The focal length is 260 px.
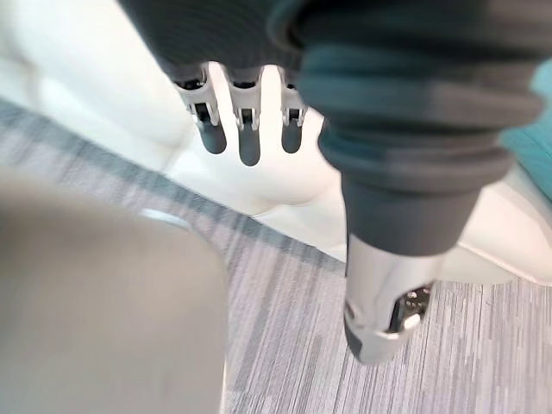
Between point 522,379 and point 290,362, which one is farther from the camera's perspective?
point 522,379

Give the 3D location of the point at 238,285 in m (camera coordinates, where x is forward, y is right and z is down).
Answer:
(0.632, -0.109, 0.173)

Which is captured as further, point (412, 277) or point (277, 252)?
point (277, 252)

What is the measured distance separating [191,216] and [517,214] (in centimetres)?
59.2

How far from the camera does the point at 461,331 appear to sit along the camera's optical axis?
1127 mm

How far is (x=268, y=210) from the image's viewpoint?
44.6cm

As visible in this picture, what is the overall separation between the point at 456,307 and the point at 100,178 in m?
1.36

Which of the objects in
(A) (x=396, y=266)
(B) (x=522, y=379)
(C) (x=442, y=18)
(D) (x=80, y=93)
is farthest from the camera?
(B) (x=522, y=379)

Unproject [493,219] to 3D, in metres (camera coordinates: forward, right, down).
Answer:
(0.385, 0.309, 0.007)

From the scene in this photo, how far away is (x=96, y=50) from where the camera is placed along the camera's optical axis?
237 millimetres

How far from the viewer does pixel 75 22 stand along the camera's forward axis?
221 mm

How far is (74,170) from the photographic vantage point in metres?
0.49

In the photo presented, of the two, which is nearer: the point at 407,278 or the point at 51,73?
the point at 407,278

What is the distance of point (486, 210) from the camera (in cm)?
39.0

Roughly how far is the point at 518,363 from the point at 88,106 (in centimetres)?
206.7

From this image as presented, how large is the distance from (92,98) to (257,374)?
0.64m

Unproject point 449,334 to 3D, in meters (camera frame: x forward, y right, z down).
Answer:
(1.080, 0.686, 0.495)

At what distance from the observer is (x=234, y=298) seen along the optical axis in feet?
2.04

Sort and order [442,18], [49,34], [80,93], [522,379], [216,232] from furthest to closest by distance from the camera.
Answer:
[522,379]
[216,232]
[80,93]
[49,34]
[442,18]

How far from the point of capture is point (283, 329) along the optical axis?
685 mm

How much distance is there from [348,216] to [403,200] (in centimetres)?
1.6

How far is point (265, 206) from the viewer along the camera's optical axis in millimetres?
438

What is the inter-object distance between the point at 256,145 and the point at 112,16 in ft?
0.58
